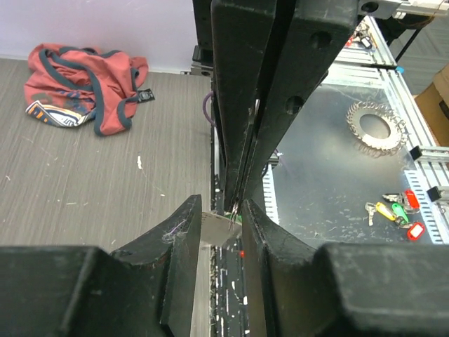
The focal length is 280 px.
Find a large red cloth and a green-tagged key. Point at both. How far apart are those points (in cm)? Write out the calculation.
Large red cloth: at (77, 86), depth ≈ 60.9 cm
Green-tagged key: at (396, 207), depth ≈ 60.6 cm
Difference across the image ≈ 76.2 cm
Depth difference = 60.9 − 60.6 = 0.3 cm
Straight-line distance = √(difference across the image² + depth difference²) = √(76.2² + 0.3²) = 76.2 cm
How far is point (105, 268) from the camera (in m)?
0.038
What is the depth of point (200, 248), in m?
0.510
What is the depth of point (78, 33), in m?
0.680
